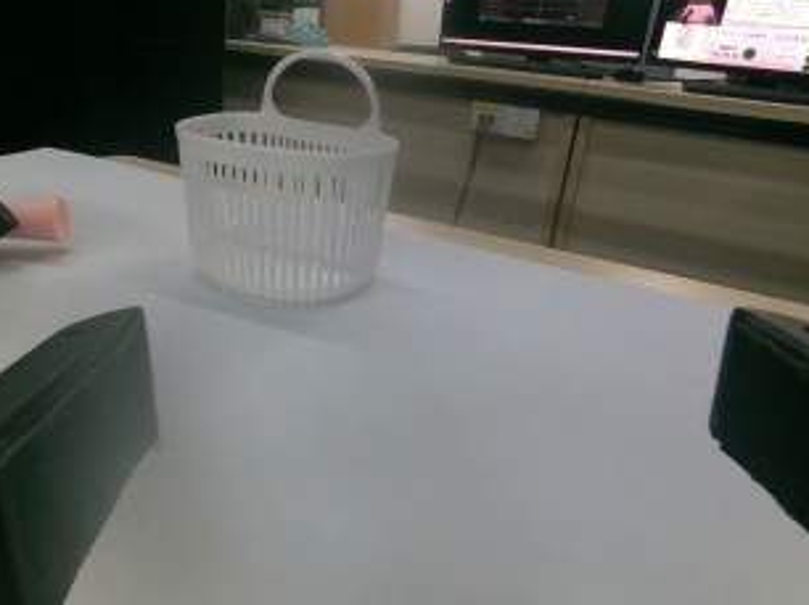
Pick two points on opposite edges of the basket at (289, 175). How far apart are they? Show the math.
True size ≈ 12.6 cm
Opposite edges: (186, 190), (393, 164)
Size in the image = √((393 − 186)² + (190 − 164)²) = 209 px
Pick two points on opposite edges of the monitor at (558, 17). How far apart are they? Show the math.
True size ≈ 59.7 cm
Opposite edges: (442, 17), (651, 17)
Size in the image = 651 − 442 = 209 px
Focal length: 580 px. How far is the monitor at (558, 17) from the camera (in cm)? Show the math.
Distance = focal length × true size / size in the image = 580 × 59.7 / 209 = 165.7 cm
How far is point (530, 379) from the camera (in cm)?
29.3
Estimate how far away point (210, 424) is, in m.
0.245
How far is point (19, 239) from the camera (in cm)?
40.9
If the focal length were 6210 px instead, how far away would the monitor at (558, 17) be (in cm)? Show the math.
Distance = focal length × true size / size in the image = 6210 × 59.7 / 209 = 1773.9 cm
